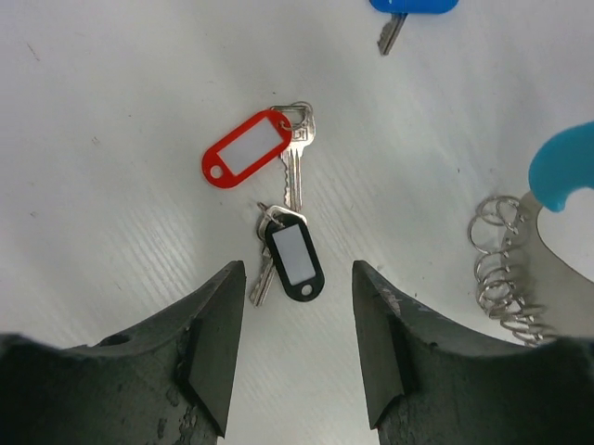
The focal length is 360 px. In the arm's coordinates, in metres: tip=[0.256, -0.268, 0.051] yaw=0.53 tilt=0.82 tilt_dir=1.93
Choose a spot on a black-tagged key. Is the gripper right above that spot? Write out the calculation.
Black-tagged key: at (290, 243)
Going straight down, the gripper lands at: (285, 255)
Offset right in the image ≈ 0.002 m
Offset up in the image ≈ 0.006 m
Image right, in the arm's axes = (cos(yaw), sin(yaw)) = (cos(0.53), sin(0.53)) = (0.863, 0.506)
Image up, in the arm's axes = (-sin(yaw), cos(yaw)) = (-0.506, 0.863)
Move = offset right × image right + offset up × image up = 0.002 × (0.863, 0.506) + 0.006 × (-0.506, 0.863) = (-0.001, 0.006) m
New position = tip + move = (0.256, -0.268) + (-0.001, 0.006) = (0.255, -0.262) m
Length of the move = √((-0.001)² + 0.006²) = 0.006 m
Lined up (within 0.02 m)? 0.006 < 0.02, so yes
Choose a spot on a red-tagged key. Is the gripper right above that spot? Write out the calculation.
Red-tagged key: at (263, 136)
Going straight down, the gripper lands at: (285, 255)
Offset right in the image ≈ -0.011 m
Offset up in the image ≈ 0.059 m
Image right, in the arm's axes = (cos(yaw), sin(yaw)) = (cos(0.53), sin(0.53)) = (0.863, 0.506)
Image up, in the arm's axes = (-sin(yaw), cos(yaw)) = (-0.506, 0.863)
Move = offset right × image right + offset up × image up = -0.011 × (0.863, 0.506) + 0.059 × (-0.506, 0.863) = (-0.039, 0.045) m
New position = tip + move = (0.256, -0.268) + (-0.039, 0.045) = (0.217, -0.223) m
Length of the move = √((-0.039)² + 0.045²) = 0.060 m
Lined up (within 0.02 m)? 0.060 ≥ 0.02, so no
